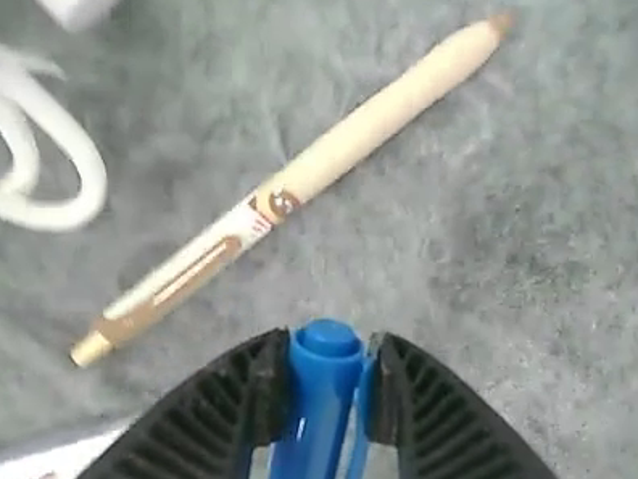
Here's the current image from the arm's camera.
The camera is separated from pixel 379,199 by 206 mm.
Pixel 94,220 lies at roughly 211 mm from the camera.
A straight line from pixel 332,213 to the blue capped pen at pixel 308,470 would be 91 mm long.
